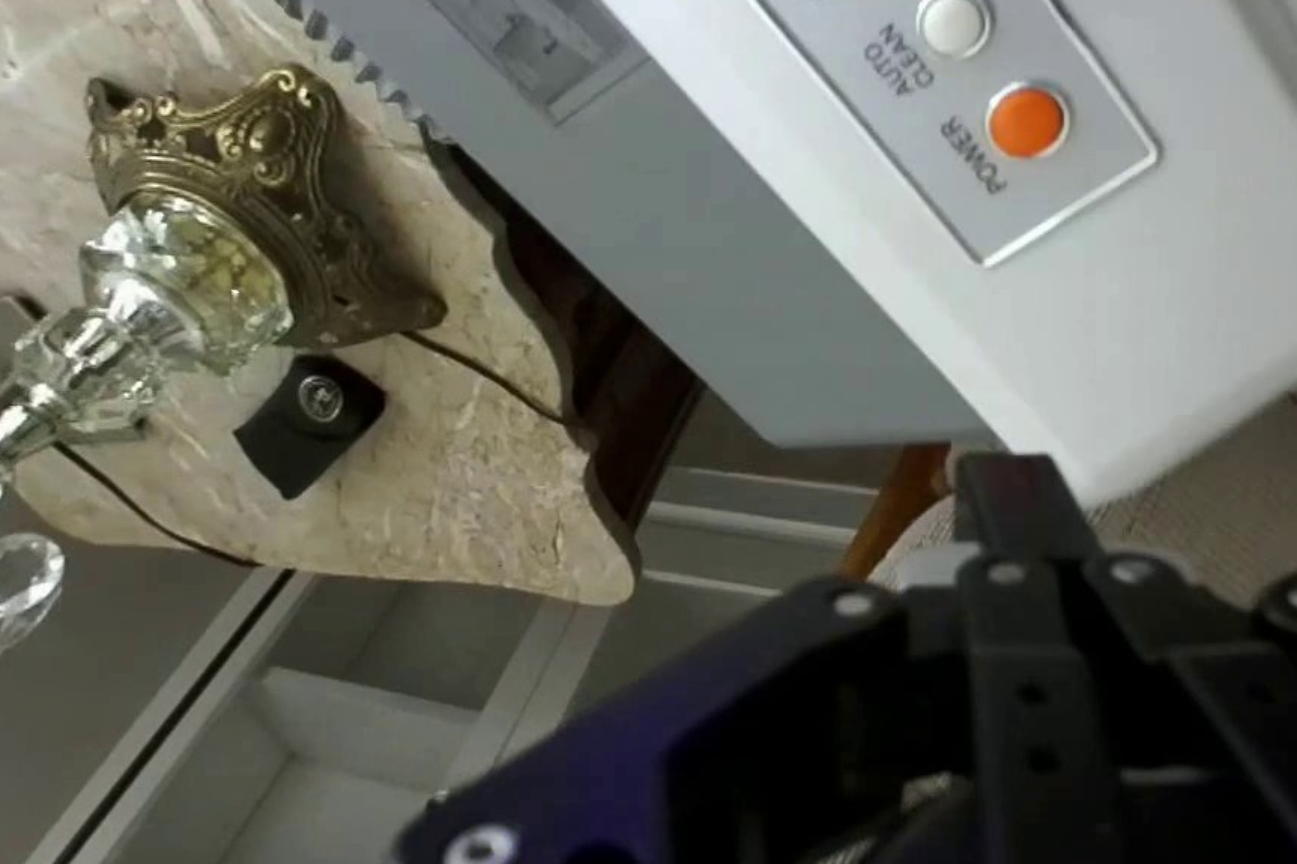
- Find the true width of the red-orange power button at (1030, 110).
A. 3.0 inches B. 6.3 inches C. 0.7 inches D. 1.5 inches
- C
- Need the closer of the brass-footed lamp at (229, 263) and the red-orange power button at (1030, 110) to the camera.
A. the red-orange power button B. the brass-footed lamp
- A
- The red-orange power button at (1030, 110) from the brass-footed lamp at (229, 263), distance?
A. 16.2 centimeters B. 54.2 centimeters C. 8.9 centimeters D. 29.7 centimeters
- B
